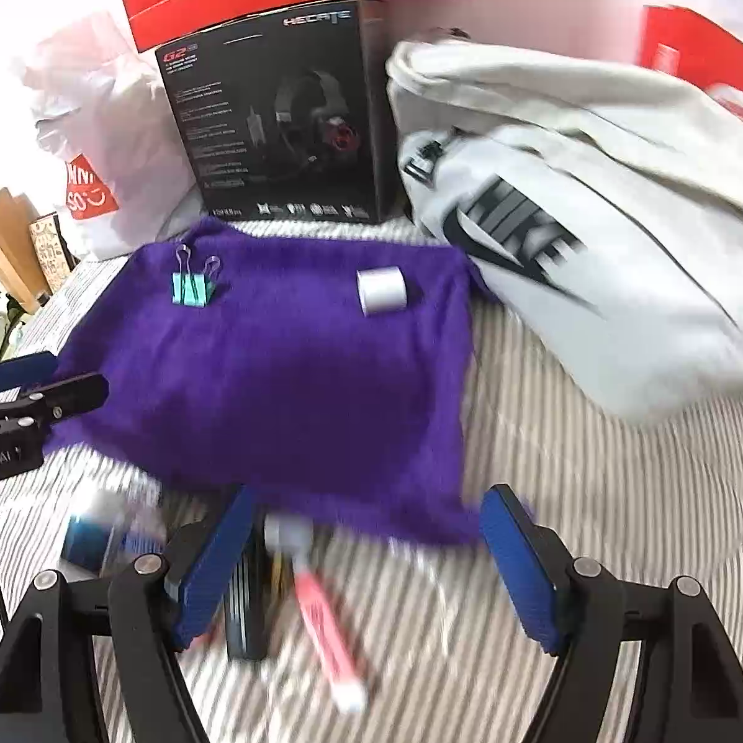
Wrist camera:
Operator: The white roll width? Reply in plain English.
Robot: About 3.4 cm across.
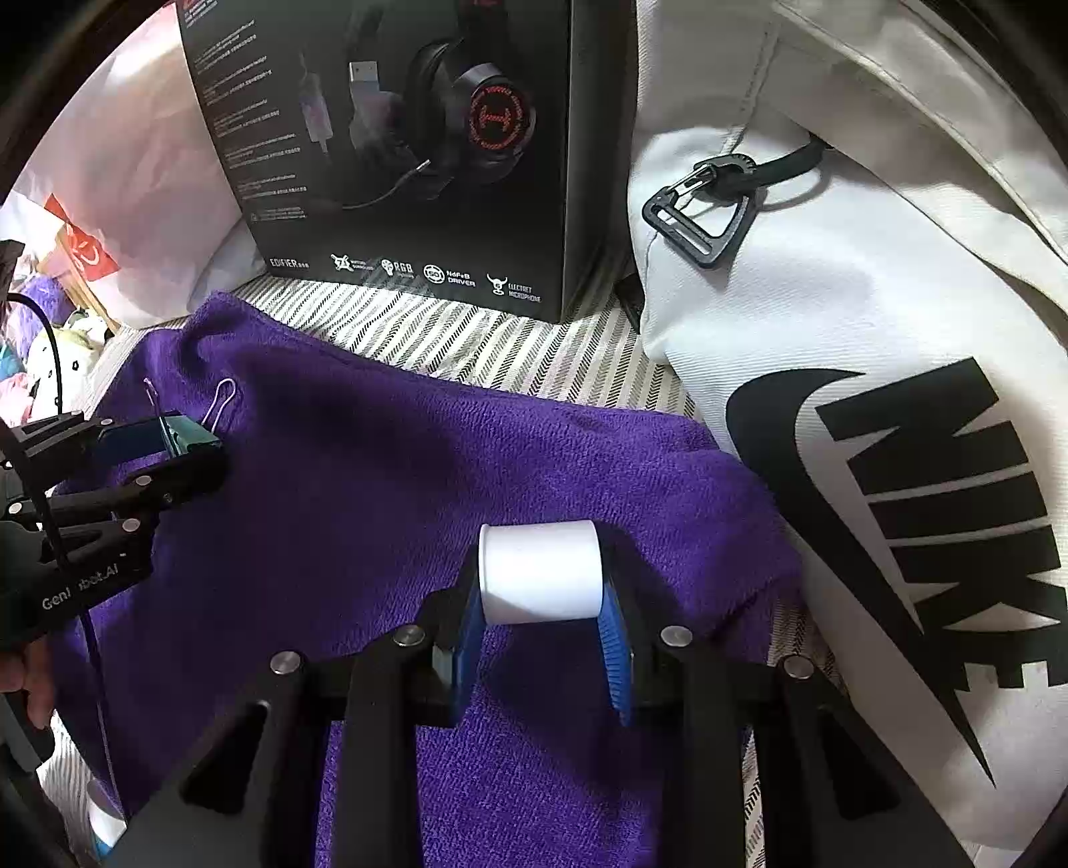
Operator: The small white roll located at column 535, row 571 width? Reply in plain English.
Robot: About 3.1 cm across.
